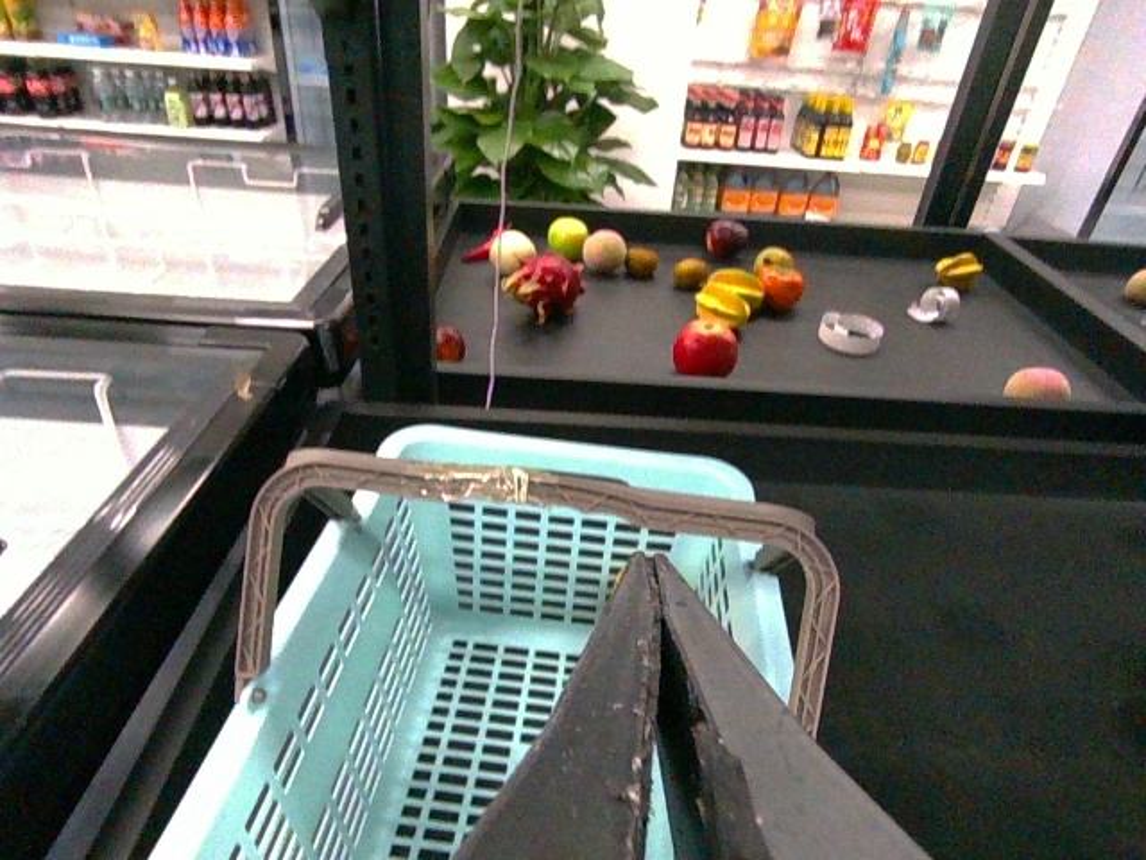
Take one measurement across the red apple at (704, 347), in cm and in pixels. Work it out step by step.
Real size ~ 9.2 cm
Endpoints: (674, 347), (736, 347)
Size in the image = 736 - 674 = 62 px
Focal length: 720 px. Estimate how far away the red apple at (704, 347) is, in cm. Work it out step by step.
Distance from the camera = focal length * real size / size in the image = 720 * 9.2 / 62 = 106.8 cm
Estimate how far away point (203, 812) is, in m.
0.319
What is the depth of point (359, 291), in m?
0.768
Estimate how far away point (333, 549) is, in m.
0.444
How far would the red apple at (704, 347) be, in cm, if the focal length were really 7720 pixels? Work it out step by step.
Distance from the camera = focal length * real size / size in the image = 7720 * 9.2 / 62 = 1145.5 cm
